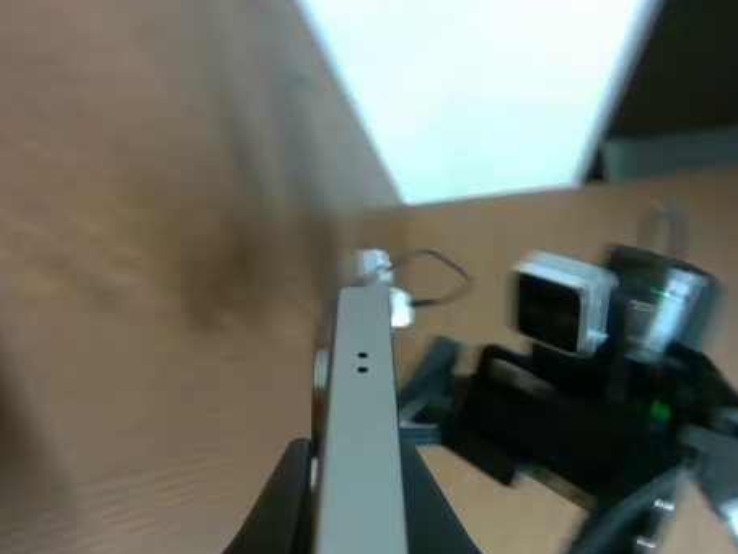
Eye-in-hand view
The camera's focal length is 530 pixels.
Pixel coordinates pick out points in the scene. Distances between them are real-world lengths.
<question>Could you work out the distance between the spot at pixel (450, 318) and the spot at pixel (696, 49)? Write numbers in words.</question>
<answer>Two hundred eleven centimetres.</answer>
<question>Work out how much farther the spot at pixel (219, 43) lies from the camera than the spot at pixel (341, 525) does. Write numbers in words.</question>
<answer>Thirty centimetres.</answer>
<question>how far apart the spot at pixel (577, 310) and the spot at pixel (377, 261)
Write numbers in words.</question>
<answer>Forty-eight centimetres.</answer>
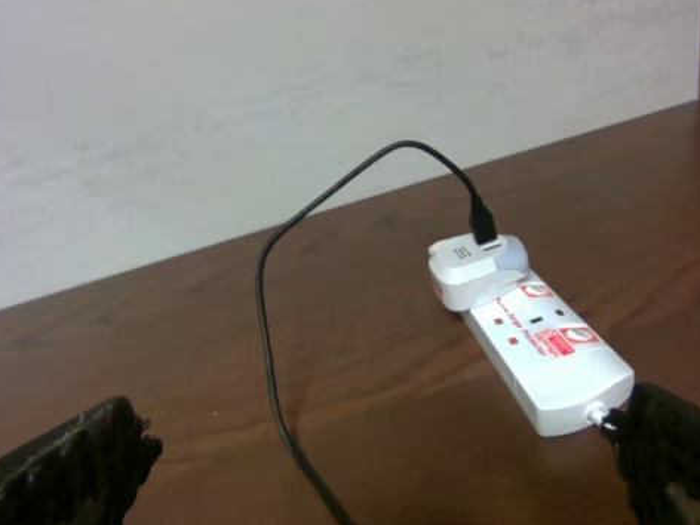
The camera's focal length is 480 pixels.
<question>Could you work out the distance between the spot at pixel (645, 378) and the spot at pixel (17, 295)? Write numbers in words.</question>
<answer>Sixty-eight centimetres.</answer>
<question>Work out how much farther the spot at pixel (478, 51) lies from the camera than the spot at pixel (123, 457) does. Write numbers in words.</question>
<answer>Forty-six centimetres.</answer>
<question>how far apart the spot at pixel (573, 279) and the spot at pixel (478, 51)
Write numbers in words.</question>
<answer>Thirty-one centimetres.</answer>
